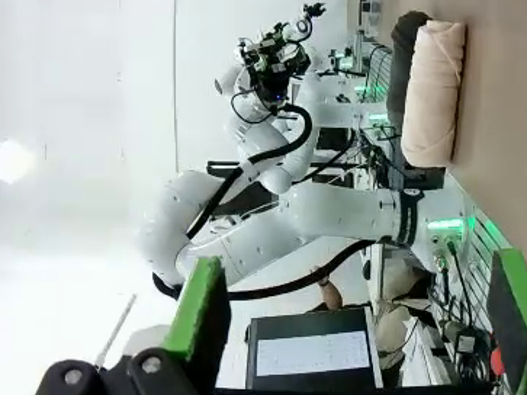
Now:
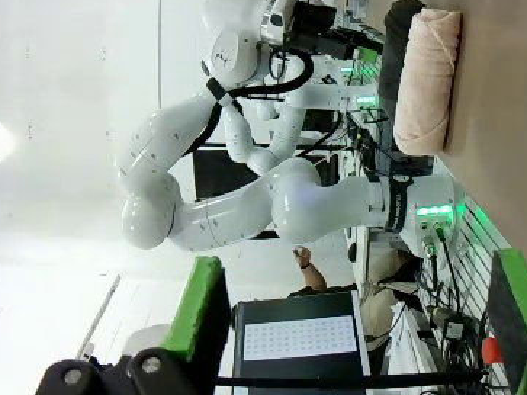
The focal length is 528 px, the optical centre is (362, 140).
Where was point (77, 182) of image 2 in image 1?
[93, 201]
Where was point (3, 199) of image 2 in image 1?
[19, 218]
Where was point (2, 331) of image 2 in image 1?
[16, 349]
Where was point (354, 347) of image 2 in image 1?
[367, 362]
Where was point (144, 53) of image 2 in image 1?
[159, 73]
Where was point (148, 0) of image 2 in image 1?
[163, 21]
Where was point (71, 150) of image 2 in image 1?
[87, 170]
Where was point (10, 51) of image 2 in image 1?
[26, 71]
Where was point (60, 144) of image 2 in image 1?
[75, 164]
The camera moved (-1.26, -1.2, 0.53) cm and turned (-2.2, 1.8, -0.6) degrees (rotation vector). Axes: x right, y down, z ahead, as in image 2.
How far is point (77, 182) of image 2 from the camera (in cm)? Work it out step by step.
Same point in image 1: (93, 201)
Lens distortion: too large to triangulate
Depth by eye ≈ 471.0 cm
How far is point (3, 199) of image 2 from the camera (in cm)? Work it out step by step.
Same point in image 1: (19, 218)
Lens distortion: too large to triangulate
Depth by eye ≈ 446.4 cm
